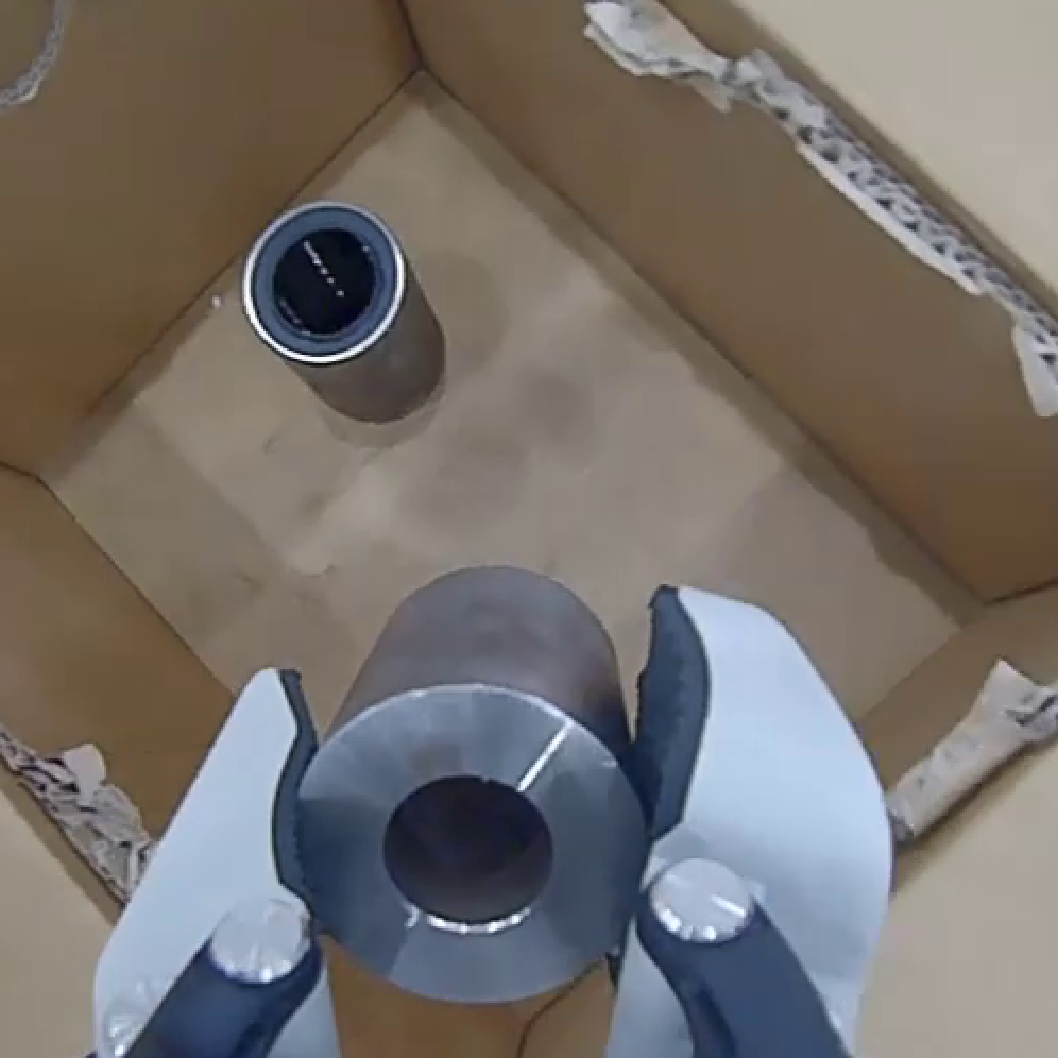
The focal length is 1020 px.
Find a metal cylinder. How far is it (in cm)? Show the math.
Position in the image: (476, 850)
Endpoints: (302, 785), (629, 785)
Size in pixels = 629 - 302 = 327 px
Actual size ≈ 3.2 cm
Distance from the camera = focal length * actual size / size in pixels = 1020 * 3.2 / 327 = 10.0 cm
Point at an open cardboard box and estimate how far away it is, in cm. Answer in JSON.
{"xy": [196, 132], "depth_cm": 32.1}
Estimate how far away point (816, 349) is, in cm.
29.2
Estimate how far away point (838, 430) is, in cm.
33.0
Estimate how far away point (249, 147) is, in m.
0.34
